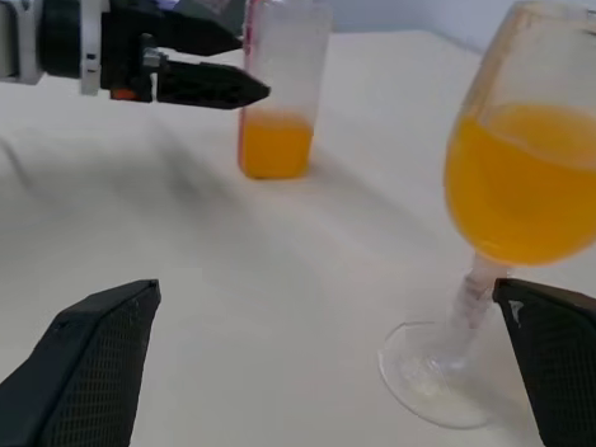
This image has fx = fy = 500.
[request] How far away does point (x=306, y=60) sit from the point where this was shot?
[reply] 35.0 cm
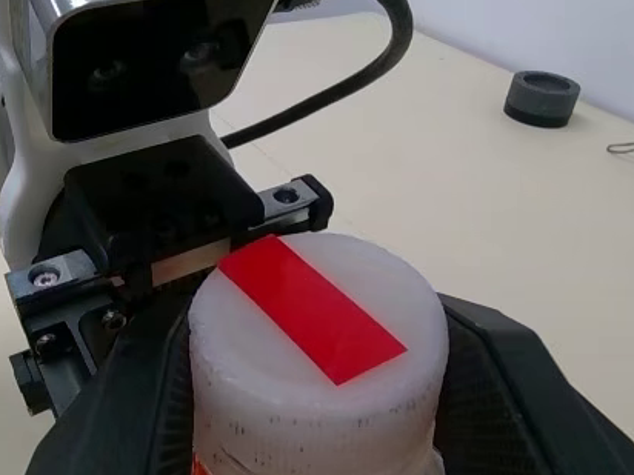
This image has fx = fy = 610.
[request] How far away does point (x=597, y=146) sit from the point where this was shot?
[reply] 58.9 cm
